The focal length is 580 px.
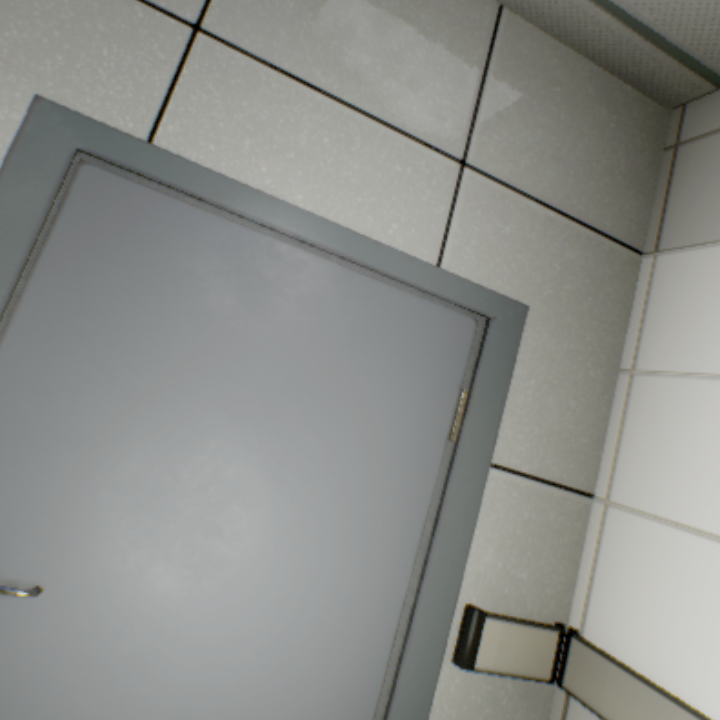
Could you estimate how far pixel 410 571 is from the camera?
2.00m

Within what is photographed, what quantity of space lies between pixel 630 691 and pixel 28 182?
7.53ft

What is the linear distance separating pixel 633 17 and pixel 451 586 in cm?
212

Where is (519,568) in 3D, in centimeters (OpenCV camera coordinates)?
(56, 72, 218)

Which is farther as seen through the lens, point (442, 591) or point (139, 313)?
point (442, 591)

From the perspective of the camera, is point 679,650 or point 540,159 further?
point 540,159

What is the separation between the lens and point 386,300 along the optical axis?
6.35ft

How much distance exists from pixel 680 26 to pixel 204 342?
2.01m

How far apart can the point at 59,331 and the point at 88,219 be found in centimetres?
32

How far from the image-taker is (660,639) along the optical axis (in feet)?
6.33

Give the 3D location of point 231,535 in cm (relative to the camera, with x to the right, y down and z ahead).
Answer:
(-37, 49, 177)

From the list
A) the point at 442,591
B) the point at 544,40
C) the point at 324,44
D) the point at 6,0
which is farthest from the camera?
the point at 544,40

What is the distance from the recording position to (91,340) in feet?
5.28

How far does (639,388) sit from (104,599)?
1.91m

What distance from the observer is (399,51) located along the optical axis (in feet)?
6.39

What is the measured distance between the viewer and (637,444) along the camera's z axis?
2.18 meters

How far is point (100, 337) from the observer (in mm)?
1616

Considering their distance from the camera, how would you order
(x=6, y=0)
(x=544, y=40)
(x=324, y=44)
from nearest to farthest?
1. (x=6, y=0)
2. (x=324, y=44)
3. (x=544, y=40)

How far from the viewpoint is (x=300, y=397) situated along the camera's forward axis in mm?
1838

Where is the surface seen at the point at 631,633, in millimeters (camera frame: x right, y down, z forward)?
(881, 867, 2024)

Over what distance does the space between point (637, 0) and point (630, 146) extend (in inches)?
23.8

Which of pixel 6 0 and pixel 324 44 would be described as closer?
pixel 6 0

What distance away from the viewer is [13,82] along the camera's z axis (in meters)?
1.52
